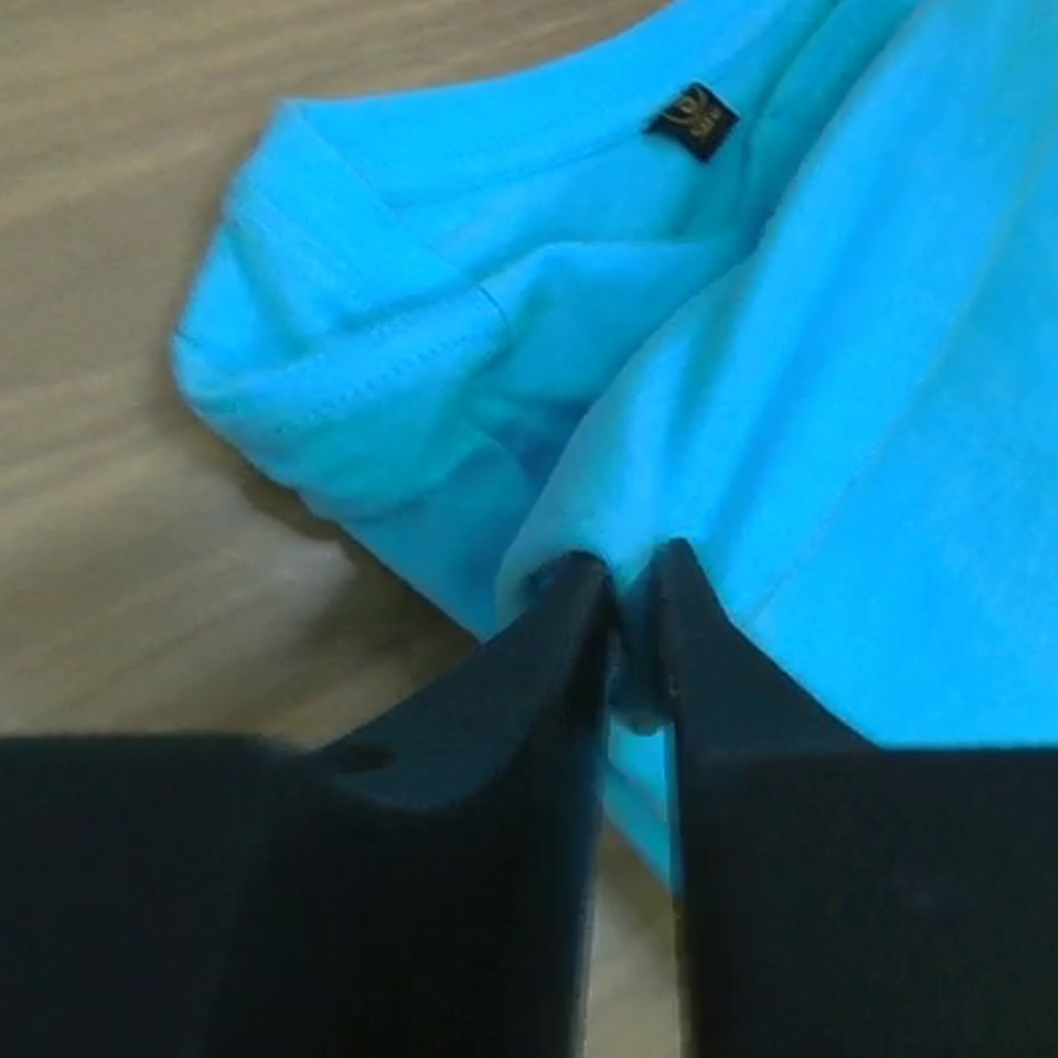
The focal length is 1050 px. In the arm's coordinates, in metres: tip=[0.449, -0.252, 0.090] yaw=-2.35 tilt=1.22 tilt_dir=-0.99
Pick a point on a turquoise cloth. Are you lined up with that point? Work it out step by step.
Turquoise cloth: at (887, 349)
Where the gripper would land if lowered vertically: (627, 561)
Offset right in the image ~ 0.064 m
Offset up in the image ~ 0.049 m
Image right, in the arm's axes = (cos(yaw), sin(yaw)) = (cos(-2.35), sin(-2.35)) = (-0.703, -0.711)
Image up, in the arm's axes = (-sin(yaw), cos(yaw)) = (0.711, -0.703)
Move = offset right * image right + offset up * image up = 0.064 * (-0.703, -0.711) + 0.049 * (0.711, -0.703) = (-0.010, -0.080) m
New position = tip + move = (0.449, -0.252) + (-0.010, -0.080) = (0.439, -0.332) m
Length of the move = sqrt((-0.010)**2 + (-0.080)**2) = 0.081 m
Lined up (within 0.02 m)? 0.081 >= 0.02, so no
